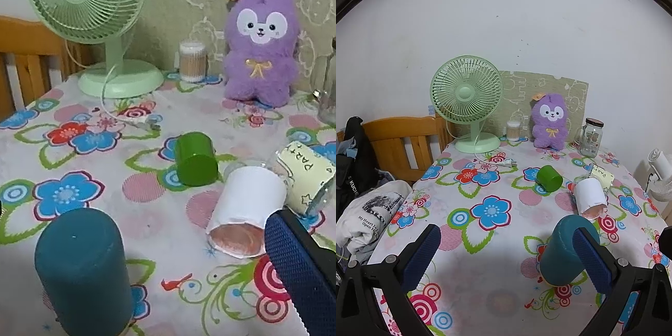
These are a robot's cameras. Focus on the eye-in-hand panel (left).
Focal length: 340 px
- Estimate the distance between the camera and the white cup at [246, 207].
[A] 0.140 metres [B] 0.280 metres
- B
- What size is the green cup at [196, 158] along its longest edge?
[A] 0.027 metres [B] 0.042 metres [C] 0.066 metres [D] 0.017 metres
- C
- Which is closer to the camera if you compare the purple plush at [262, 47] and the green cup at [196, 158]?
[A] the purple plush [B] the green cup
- B
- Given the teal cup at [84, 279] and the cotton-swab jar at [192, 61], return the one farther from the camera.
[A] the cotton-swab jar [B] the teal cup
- A
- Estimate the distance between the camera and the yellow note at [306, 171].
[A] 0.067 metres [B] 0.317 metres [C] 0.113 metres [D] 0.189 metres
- B
